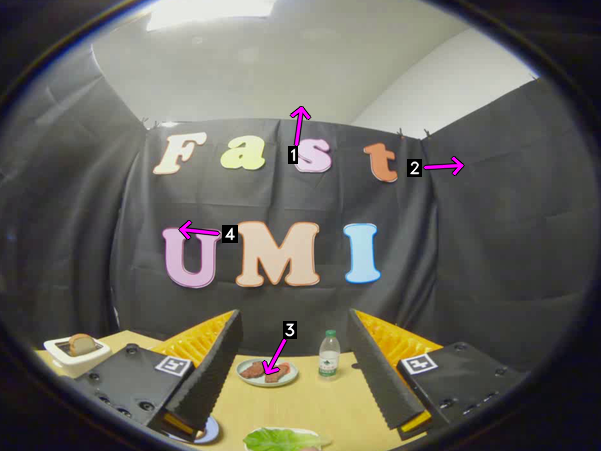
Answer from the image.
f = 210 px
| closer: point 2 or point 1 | point 2 |
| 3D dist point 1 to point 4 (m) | 2.154 |
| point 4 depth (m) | 0.861 |
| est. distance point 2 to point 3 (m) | 1.369 |
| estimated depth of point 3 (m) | 0.532 |
